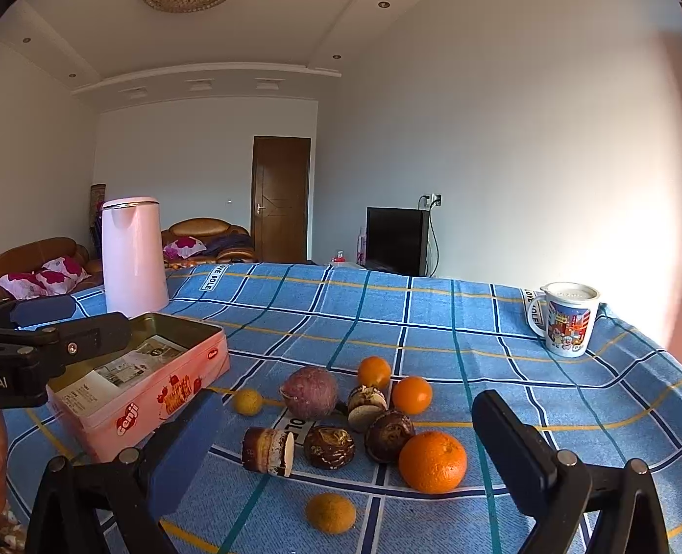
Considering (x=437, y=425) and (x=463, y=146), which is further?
(x=463, y=146)

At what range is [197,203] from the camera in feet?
12.915

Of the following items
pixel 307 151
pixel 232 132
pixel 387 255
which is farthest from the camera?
pixel 307 151

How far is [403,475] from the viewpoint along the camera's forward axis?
0.546 feet

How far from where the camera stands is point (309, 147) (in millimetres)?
4451

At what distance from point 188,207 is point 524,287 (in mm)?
4201

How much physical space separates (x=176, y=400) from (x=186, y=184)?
4400mm

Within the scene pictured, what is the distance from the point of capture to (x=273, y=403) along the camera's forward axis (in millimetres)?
261

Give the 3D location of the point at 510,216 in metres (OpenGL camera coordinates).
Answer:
(0.805, 0.305, -1.264)

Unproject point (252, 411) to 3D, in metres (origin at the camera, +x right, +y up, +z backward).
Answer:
(-0.078, -0.115, -0.235)

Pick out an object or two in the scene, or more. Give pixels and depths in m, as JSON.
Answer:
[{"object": "big purple fruit", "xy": [308, 392], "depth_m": 0.225}, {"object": "printed mug", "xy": [567, 320], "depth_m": 0.341}, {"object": "small dull-orange fruit", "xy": [331, 512], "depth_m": 0.128}, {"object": "small yellow fruit", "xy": [248, 401], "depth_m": 0.235}, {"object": "dark brown round fruit", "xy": [389, 435], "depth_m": 0.196}, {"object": "large orange", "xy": [433, 462], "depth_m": 0.155}]

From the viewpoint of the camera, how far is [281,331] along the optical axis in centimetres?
42.9

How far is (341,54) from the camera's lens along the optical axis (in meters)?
2.806

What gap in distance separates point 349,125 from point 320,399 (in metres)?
3.405

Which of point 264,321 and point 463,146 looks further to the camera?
point 463,146

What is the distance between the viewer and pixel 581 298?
34.2 cm

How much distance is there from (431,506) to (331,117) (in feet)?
13.922

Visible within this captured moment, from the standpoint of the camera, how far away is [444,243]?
5.756 ft
